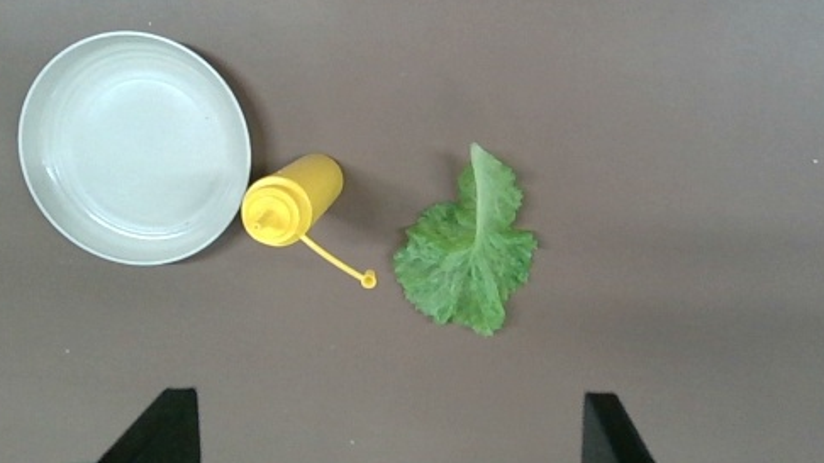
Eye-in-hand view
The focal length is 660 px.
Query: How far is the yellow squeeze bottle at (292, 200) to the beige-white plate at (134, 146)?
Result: Roughly 226 millimetres.
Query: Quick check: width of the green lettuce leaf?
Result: Roughly 107 millimetres.
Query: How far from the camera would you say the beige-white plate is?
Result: Roughly 569 millimetres.
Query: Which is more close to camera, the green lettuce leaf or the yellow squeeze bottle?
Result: The yellow squeeze bottle.
